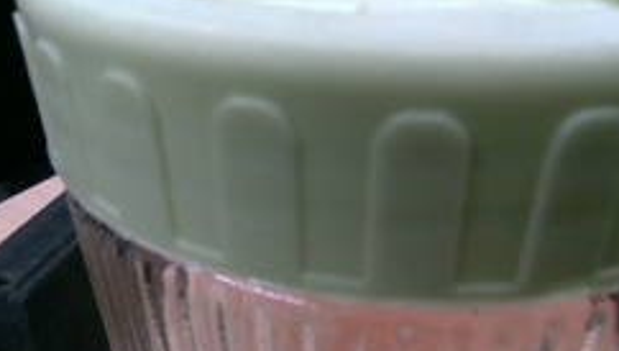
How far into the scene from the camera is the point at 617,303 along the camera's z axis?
5.0cm

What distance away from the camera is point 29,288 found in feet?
0.215

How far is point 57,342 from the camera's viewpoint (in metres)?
0.071

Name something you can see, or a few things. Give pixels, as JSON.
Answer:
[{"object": "pale green lid", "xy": [423, 93]}]

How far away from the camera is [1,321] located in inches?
2.56

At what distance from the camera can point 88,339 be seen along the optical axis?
79mm

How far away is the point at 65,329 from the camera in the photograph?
0.239ft

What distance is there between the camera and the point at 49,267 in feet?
0.225
